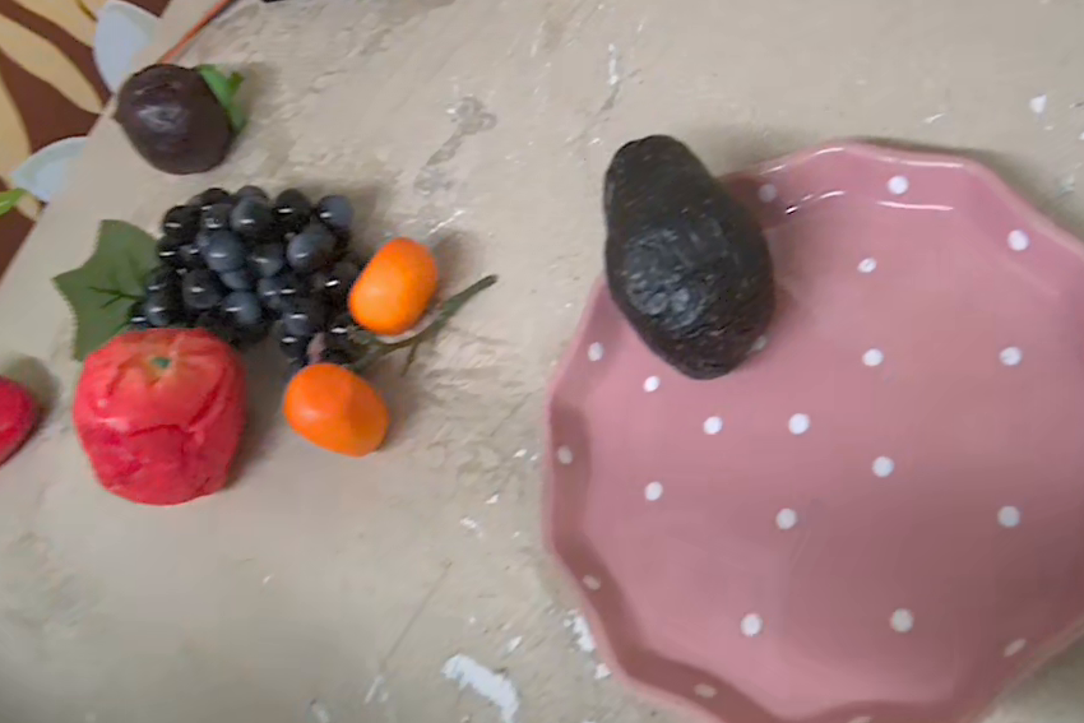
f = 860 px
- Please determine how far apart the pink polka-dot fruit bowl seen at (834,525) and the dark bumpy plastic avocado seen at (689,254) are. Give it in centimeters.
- 9.4 centimeters
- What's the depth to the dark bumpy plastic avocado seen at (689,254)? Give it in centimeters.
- 27.8 centimeters
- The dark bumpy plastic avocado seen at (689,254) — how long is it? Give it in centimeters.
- 7.2 centimeters
